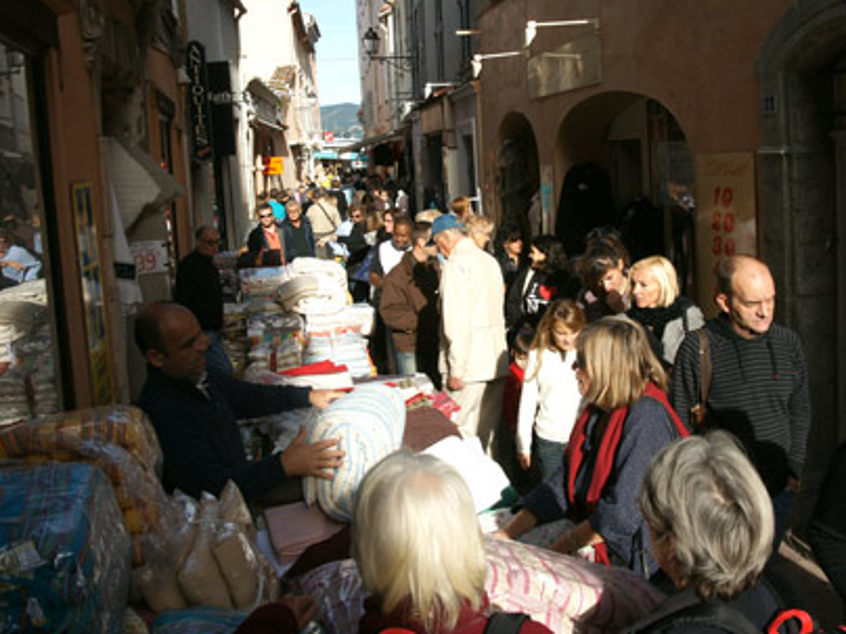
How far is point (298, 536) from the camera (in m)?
2.70
